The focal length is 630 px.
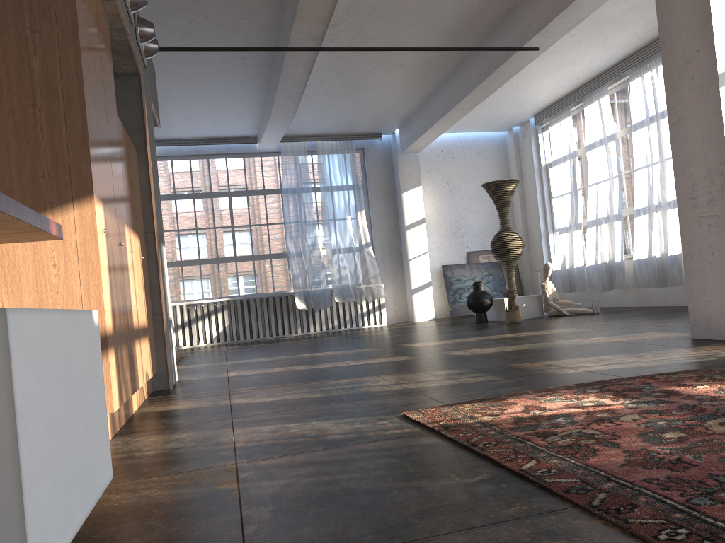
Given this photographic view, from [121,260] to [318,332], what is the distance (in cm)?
862

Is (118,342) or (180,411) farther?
(180,411)

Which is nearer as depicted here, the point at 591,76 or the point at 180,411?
the point at 180,411

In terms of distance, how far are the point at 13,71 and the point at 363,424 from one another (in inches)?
96.7

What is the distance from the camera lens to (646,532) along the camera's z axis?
144 centimetres

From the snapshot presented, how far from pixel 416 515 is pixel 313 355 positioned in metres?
5.68

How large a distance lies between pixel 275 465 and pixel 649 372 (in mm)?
2354

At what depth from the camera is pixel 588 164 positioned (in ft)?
37.1

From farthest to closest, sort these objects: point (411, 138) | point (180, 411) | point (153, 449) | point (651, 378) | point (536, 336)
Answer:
point (411, 138), point (536, 336), point (180, 411), point (651, 378), point (153, 449)

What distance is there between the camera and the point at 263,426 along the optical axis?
323 centimetres

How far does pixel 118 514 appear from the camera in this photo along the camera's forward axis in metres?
2.00

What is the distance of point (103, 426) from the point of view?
77.1 inches

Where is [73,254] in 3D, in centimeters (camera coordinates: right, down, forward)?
(-158, -16, 314)

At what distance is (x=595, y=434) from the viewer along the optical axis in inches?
91.9

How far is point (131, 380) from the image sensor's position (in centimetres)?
382

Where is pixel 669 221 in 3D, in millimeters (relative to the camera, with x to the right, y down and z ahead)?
(4122, -936, 9226)

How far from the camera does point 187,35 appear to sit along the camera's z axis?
7552mm

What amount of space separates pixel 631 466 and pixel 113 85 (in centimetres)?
403

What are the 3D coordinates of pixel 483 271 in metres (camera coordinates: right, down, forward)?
(2.04, -0.29, 13.63)

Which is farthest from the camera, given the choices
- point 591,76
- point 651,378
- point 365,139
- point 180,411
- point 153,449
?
point 365,139

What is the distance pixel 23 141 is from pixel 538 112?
10965mm

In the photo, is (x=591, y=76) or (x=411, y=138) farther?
(x=411, y=138)

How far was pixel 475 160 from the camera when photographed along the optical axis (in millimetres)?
13827
